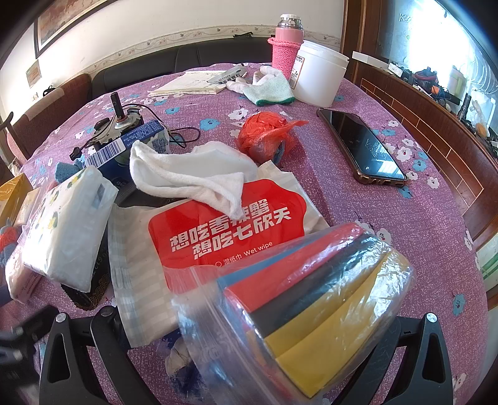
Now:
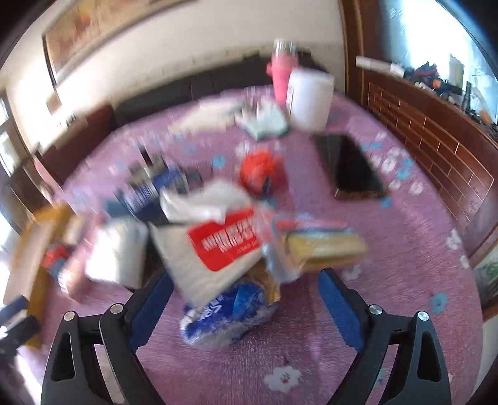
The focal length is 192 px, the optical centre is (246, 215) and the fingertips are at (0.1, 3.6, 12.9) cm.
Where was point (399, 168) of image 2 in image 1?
[415, 159]
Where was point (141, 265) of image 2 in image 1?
[96, 251]
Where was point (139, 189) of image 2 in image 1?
[103, 146]
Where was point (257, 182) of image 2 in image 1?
[268, 147]
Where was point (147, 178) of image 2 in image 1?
[116, 134]
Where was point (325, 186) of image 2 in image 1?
[343, 164]
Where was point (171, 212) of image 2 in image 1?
[141, 175]
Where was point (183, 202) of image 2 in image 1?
[162, 163]
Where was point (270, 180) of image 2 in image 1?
[283, 147]
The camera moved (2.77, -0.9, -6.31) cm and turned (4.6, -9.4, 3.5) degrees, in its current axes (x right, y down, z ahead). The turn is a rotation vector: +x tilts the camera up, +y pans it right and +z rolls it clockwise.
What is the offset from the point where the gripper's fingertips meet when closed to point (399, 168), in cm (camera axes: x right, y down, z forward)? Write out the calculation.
Match in image 1: (415, 159)
Lens distortion: too large to triangulate
Depth by eye: about 20.3 cm
Right of the camera: about 22.0 cm
Down from the camera: about -6.8 cm
Offset = (right, down, depth) - fingertips = (22.0, -6.8, 20.3) - (0.1, 3.6, 12.9) = (21.9, -10.4, 7.4) cm
Would the fingertips close on that exact spot? no
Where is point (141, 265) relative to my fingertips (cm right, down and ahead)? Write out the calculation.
Match in image 1: (96, 251)
Lens distortion: too large to triangulate
Depth by eye: about 16.1 cm
Right of the camera: about -10.2 cm
Down from the camera: about 4.9 cm
Offset = (right, down, depth) - fingertips = (-10.2, 4.9, 16.1) - (0.1, 3.6, 12.9) = (-10.3, 1.3, 3.2) cm
Would the fingertips close on that exact spot? no
